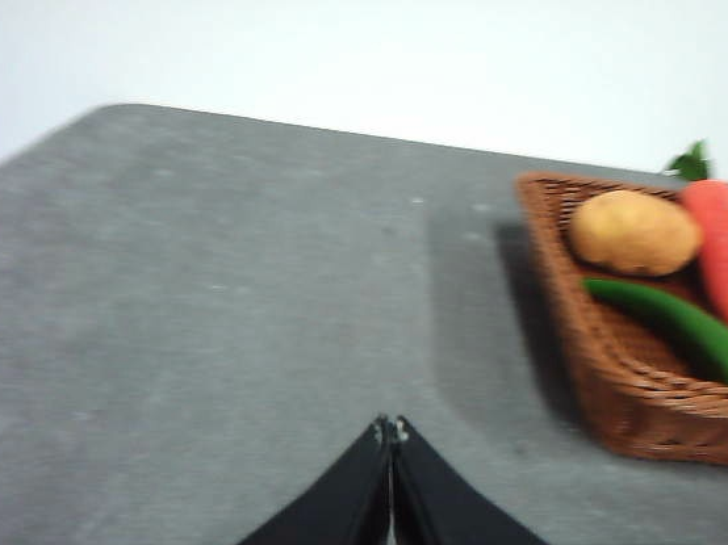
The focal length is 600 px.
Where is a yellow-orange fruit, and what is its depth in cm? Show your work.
Pixel: (634, 231)
Edges: (571, 218), (698, 250)
Apparent size = √((698 - 571)² + (250 - 218)²) = 131 px
Physical size ≈ 9.5 cm
Depth = focal length × physical size / apparent size = 600 × 9.5 / 131 = 43.5 cm
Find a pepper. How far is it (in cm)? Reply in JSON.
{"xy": [687, 331], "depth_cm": 36.2}
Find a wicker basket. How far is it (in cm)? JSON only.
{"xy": [606, 382], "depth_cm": 27.2}
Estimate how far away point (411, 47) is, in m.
0.68
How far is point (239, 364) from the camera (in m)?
0.33
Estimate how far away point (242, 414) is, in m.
0.29
